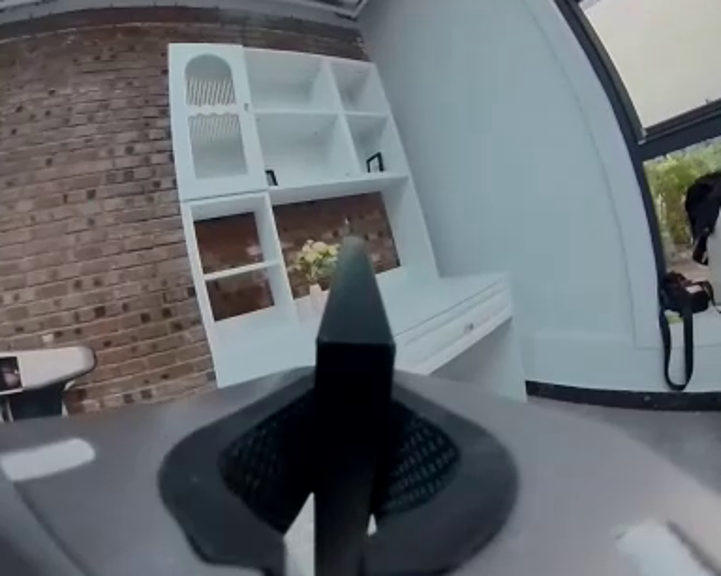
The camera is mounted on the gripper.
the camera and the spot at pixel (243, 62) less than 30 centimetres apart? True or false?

false

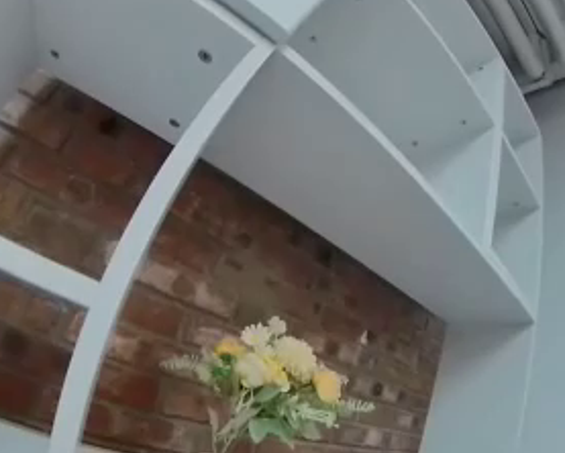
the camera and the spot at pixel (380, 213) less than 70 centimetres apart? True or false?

true

